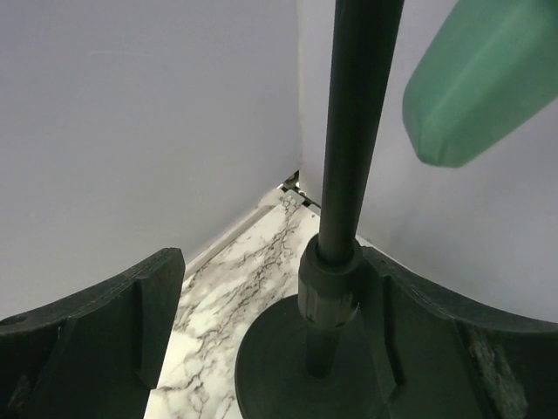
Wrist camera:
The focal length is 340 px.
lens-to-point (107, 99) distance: 173 mm
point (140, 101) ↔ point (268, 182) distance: 160 mm
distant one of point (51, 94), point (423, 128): point (51, 94)
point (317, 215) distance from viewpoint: 318 mm
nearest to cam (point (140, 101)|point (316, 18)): point (140, 101)
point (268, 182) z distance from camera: 330 mm
